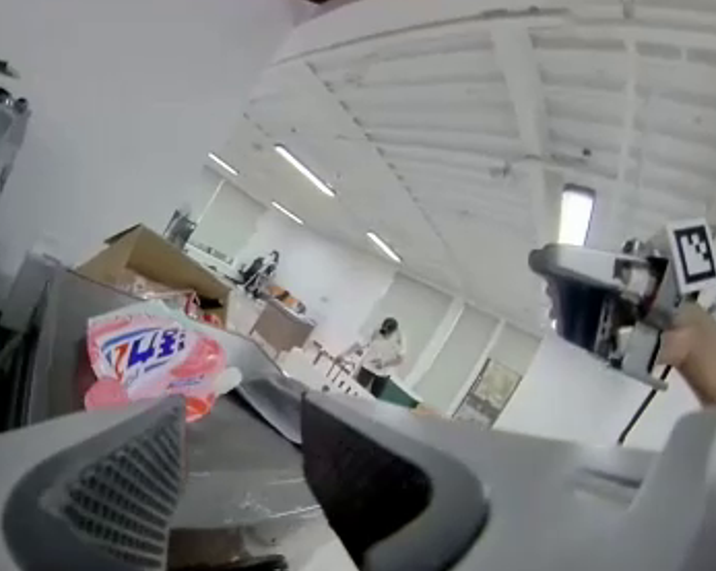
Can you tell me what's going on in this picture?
A tilted view past two gripper fingers shows a pink and white package on a grey surface near an open box, with a person standing farther back in a bright white room.

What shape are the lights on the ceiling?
long, thin rectangles

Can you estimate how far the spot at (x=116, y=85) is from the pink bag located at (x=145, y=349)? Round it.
4 feet

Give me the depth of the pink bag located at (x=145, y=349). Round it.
1 foot

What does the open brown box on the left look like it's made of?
cardboard

